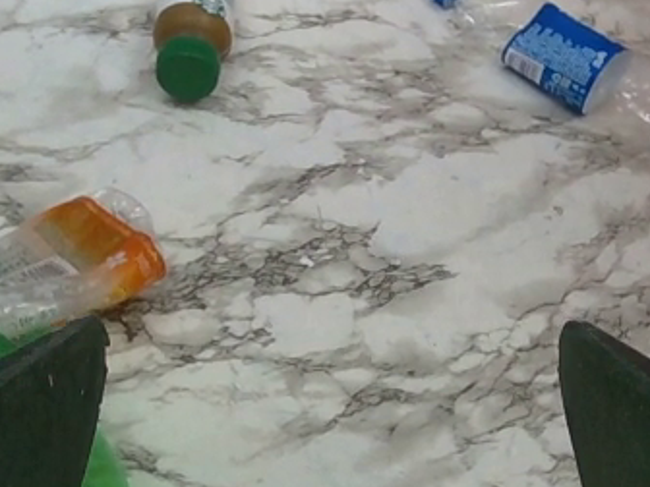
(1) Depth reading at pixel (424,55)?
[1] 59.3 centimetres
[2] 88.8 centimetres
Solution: 1
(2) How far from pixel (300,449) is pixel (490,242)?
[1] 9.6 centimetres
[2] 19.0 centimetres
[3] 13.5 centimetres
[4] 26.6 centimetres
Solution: 2
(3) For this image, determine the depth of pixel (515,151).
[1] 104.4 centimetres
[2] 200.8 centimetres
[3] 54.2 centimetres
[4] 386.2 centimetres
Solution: 3
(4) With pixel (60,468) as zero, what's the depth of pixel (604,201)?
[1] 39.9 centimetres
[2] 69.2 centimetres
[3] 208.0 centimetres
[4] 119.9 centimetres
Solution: 1
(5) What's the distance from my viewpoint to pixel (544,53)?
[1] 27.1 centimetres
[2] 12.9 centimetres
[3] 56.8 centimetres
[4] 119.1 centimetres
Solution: 3
